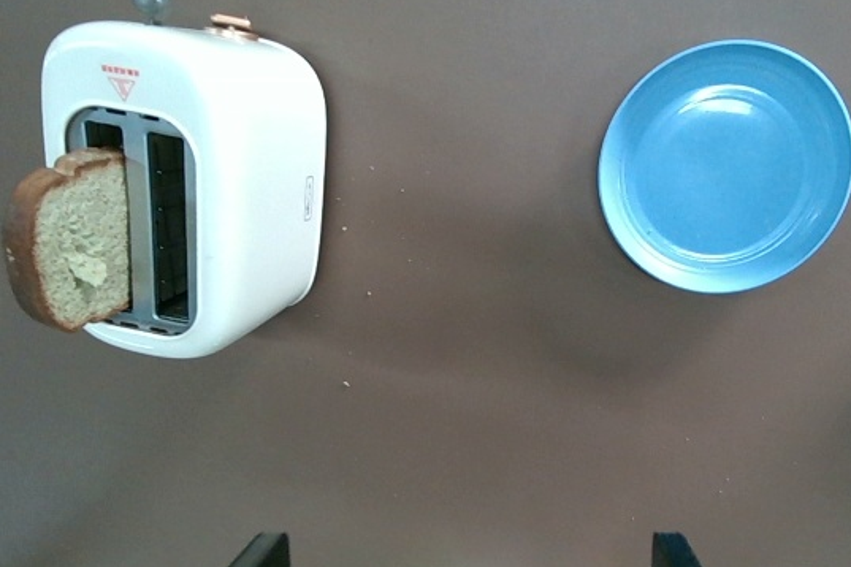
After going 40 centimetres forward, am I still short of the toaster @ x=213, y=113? No.
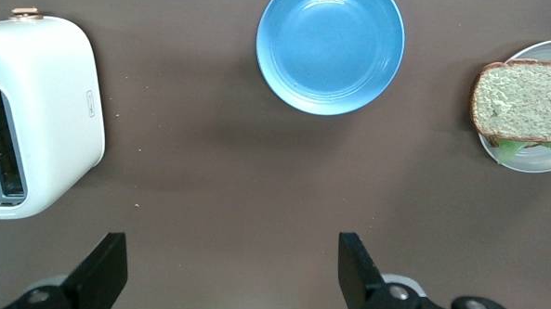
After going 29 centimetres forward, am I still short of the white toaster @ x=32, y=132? No.
